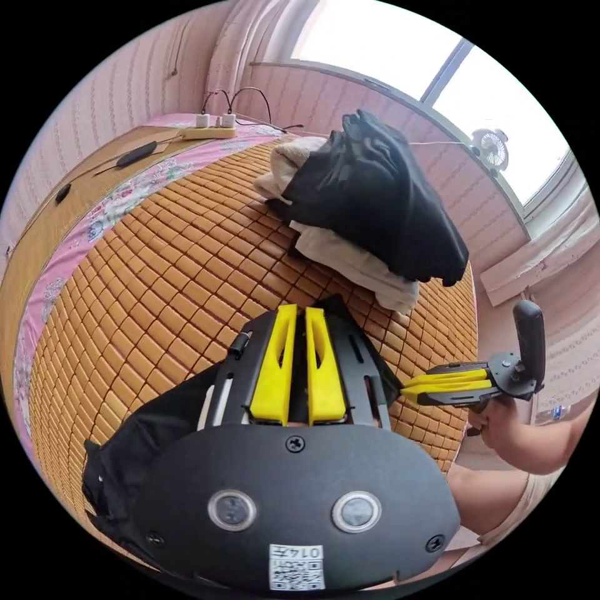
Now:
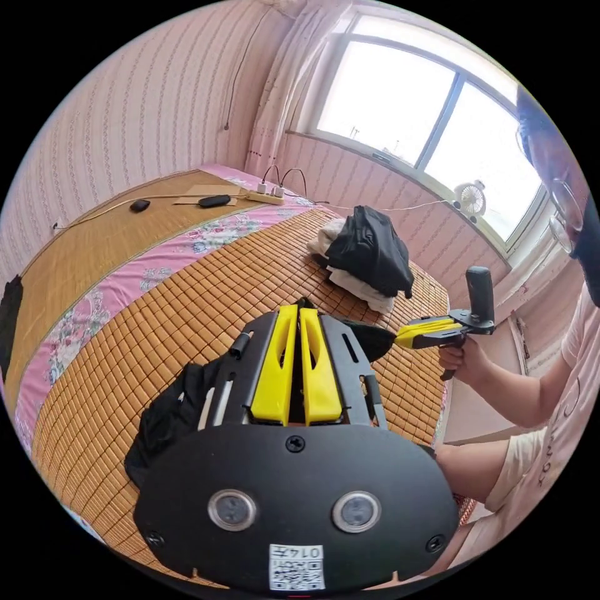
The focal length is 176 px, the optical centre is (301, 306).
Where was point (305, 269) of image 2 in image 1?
[253, 229]
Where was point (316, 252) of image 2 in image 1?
[270, 194]
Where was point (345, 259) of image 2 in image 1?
[328, 201]
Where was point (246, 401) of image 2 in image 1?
on the gripper
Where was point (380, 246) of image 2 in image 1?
[412, 175]
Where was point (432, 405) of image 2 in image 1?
[450, 444]
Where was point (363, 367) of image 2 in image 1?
on the gripper
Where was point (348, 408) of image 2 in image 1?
on the gripper
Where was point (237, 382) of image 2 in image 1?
on the gripper
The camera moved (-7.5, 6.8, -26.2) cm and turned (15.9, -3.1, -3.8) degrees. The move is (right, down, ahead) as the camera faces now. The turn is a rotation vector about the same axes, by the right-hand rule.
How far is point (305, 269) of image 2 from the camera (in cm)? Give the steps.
In image 1: (253, 229)
Lens distortion: too large to triangulate
Depth ≈ 55.0 cm
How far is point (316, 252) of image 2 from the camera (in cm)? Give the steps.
In image 1: (270, 194)
Lens distortion: too large to triangulate
Depth ≈ 55.9 cm
